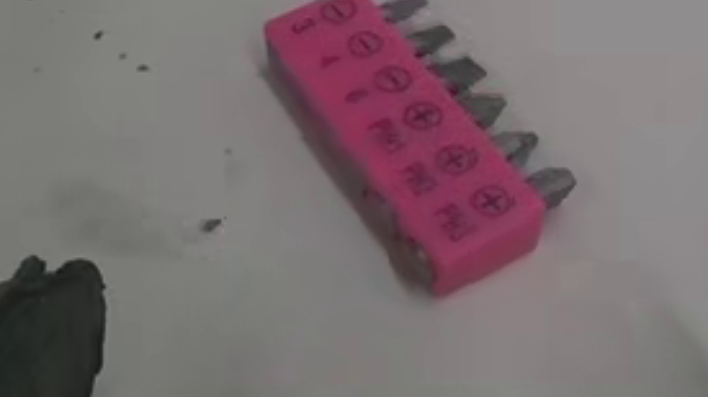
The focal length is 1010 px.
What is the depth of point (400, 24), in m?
0.166
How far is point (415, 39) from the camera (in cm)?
15.6
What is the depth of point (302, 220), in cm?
14.3
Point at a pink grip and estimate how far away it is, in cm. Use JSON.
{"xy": [454, 204], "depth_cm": 13.1}
